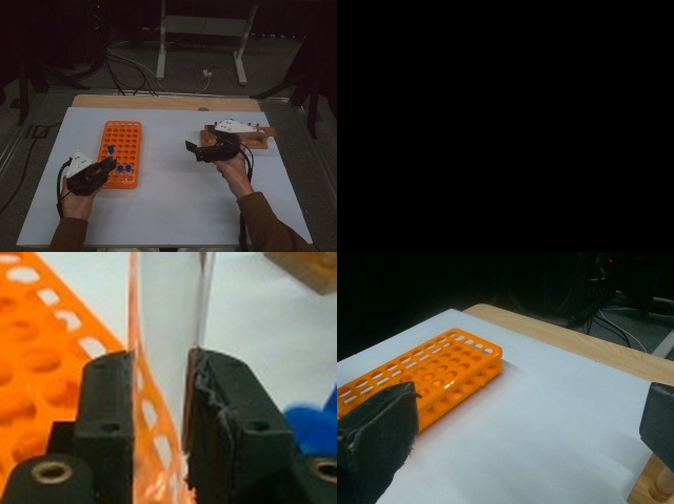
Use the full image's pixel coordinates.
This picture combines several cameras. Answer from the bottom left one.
Query: How far apart, point to point, are the point at (10, 255) and the point at (8, 289) (meters)?
Result: approx. 0.045 meters
Query: What's the z-distance of the point at (296, 319) from the camera (meters)?
Result: approx. 0.366 meters
Query: Measure how far the point at (306, 388) and the point at (296, 319) are from each other. (in meters)
Result: approx. 0.076 meters
